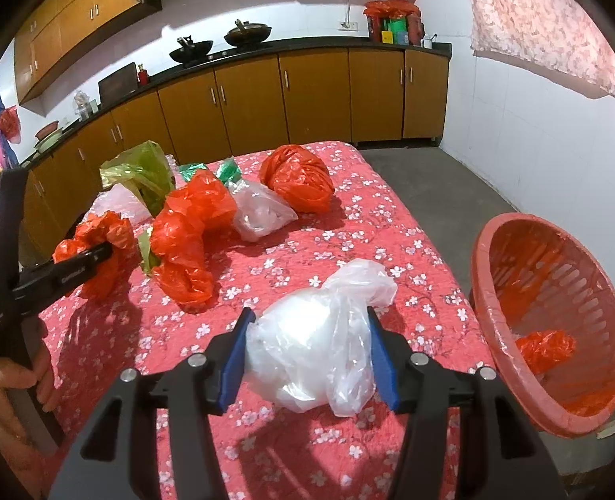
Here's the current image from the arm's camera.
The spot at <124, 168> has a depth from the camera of 7in.
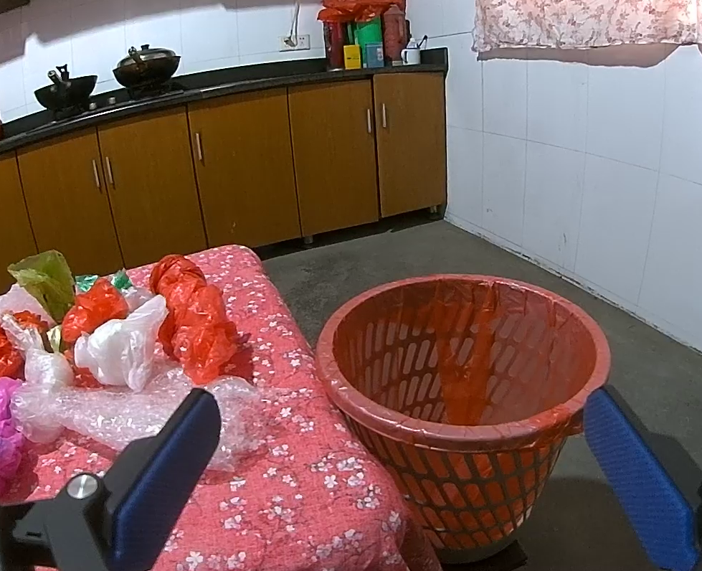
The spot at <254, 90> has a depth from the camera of 63in.
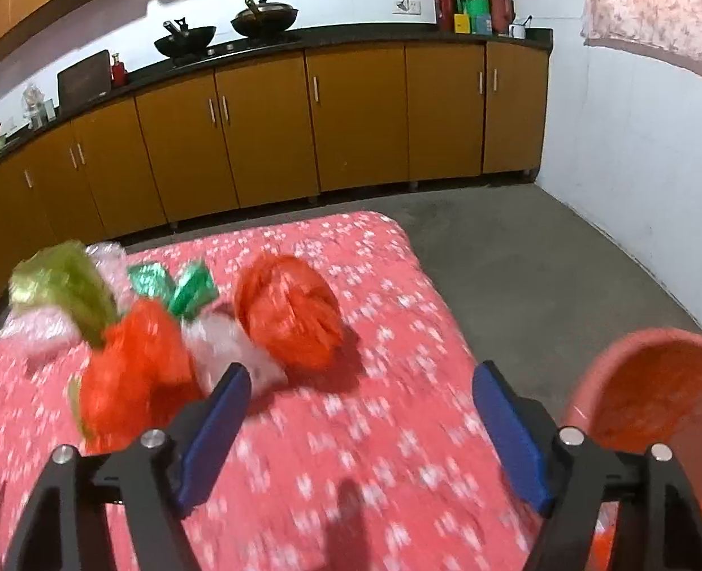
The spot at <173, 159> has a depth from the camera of 52in.
